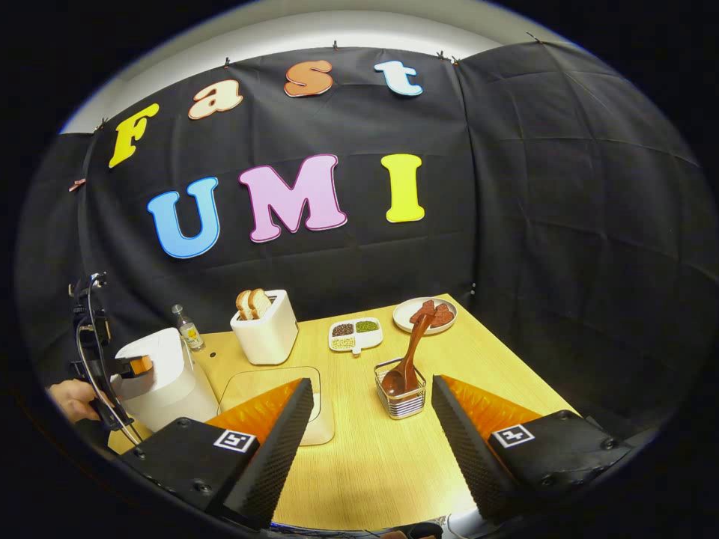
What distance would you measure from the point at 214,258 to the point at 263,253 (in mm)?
201

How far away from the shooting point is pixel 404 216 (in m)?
0.900

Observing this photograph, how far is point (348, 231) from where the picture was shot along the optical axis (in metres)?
0.871

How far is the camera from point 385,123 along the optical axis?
784 mm

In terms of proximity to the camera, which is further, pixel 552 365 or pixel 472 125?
pixel 472 125

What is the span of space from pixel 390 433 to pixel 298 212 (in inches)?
30.82

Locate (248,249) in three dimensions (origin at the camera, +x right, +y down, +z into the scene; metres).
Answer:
(-0.405, -0.084, 0.813)

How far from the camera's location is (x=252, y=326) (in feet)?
1.775

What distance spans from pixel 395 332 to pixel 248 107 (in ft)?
3.501

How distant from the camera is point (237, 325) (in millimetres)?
542

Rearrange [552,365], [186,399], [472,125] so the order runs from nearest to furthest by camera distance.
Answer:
[186,399] → [552,365] → [472,125]

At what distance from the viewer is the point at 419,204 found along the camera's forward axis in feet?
2.952

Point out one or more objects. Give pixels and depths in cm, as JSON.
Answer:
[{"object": "chopstick holder", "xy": [401, 394], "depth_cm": 35.5}]

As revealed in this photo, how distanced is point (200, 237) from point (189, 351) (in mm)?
516

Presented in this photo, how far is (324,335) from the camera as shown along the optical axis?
0.711 meters

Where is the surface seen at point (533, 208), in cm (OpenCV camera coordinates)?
(63.9, -26.3, 69.6)

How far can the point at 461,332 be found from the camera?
604 millimetres

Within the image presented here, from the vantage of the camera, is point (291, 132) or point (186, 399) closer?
point (186, 399)
